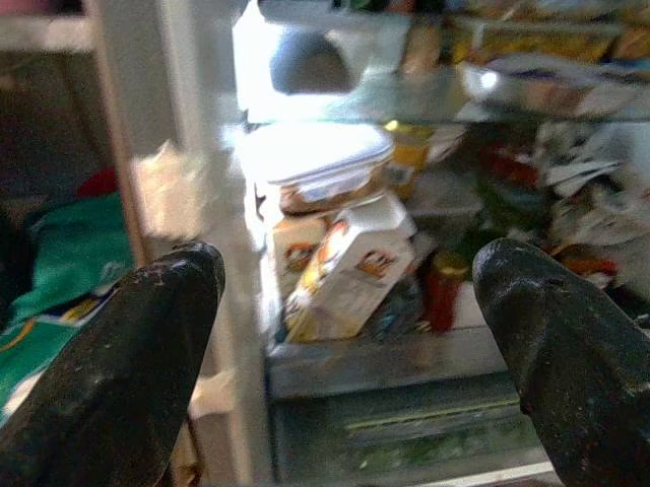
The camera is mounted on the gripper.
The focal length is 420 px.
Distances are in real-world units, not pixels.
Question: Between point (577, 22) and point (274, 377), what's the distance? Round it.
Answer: Between point (577, 22) and point (274, 377), the distance is 51 cm.

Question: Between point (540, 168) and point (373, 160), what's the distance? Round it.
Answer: Between point (540, 168) and point (373, 160), the distance is 26 cm.

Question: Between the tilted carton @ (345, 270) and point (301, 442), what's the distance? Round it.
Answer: Between the tilted carton @ (345, 270) and point (301, 442), the distance is 23 cm.

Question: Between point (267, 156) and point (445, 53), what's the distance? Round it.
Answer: Between point (267, 156) and point (445, 53), the distance is 27 cm.

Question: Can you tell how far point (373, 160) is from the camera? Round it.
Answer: Seen from the camera, point (373, 160) lies at a depth of 40 cm.

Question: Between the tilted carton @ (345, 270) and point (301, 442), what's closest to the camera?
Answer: Between the tilted carton @ (345, 270) and point (301, 442), the lens is nearest to the tilted carton @ (345, 270).

